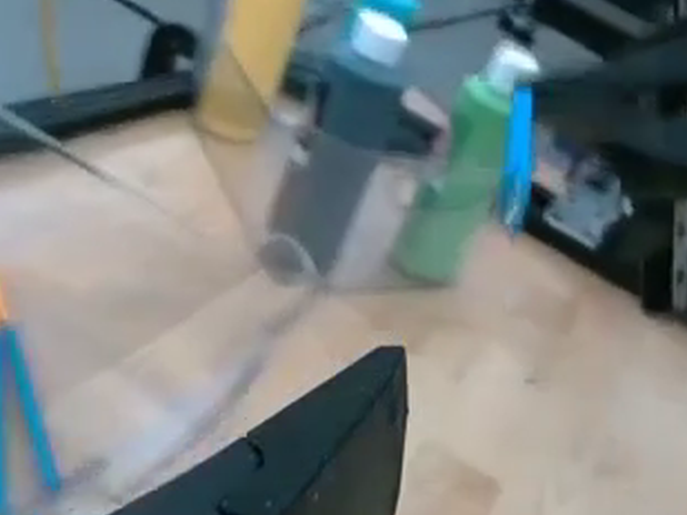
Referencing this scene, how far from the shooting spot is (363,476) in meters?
0.08

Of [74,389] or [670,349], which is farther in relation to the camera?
[670,349]

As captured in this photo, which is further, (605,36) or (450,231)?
(605,36)

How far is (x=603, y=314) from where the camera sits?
54.7cm

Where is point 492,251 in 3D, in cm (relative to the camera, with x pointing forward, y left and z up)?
(57.0, -12.0, 0.4)

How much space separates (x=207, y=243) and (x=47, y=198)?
0.09 metres

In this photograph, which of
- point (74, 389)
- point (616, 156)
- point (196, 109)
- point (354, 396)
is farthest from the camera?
point (196, 109)

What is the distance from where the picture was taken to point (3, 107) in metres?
0.48

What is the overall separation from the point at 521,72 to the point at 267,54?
0.20 metres

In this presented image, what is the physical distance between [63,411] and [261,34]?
0.980ft

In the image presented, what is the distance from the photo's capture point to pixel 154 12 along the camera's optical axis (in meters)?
2.95

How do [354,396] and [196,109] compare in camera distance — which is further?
[196,109]

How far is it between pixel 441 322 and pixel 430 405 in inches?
3.03

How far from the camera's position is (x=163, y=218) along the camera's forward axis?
471 millimetres

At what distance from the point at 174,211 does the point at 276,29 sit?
0.15 m

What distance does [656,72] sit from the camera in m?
0.27

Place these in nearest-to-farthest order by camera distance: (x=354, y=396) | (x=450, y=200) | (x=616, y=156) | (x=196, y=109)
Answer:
(x=354, y=396), (x=616, y=156), (x=450, y=200), (x=196, y=109)

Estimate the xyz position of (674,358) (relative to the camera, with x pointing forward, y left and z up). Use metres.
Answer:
(0.526, -0.257, -0.080)

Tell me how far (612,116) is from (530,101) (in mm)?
38

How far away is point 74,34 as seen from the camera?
2.58 meters

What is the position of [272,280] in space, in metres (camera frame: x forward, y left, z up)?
(0.454, 0.041, -0.014)

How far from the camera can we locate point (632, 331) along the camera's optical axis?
538 mm

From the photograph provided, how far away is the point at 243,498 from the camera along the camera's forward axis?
66 mm
